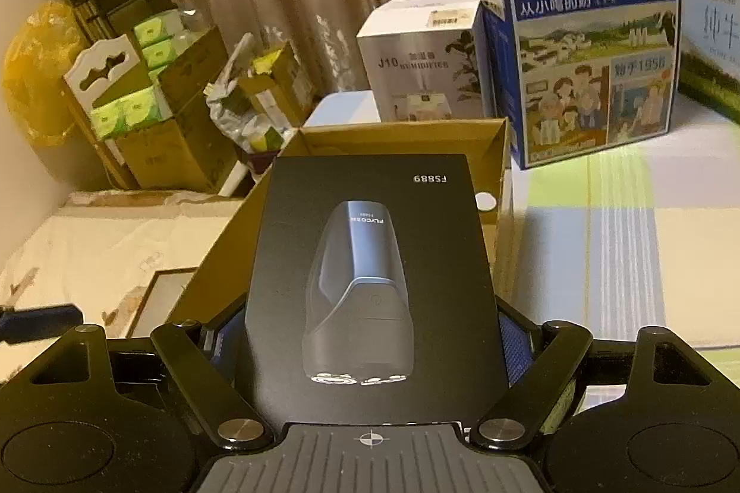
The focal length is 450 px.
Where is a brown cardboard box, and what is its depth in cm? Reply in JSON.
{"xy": [224, 273], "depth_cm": 34.3}
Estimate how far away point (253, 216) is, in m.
0.382
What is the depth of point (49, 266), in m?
1.116
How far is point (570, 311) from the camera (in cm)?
35.6
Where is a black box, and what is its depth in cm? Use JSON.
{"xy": [372, 308], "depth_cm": 11.6}
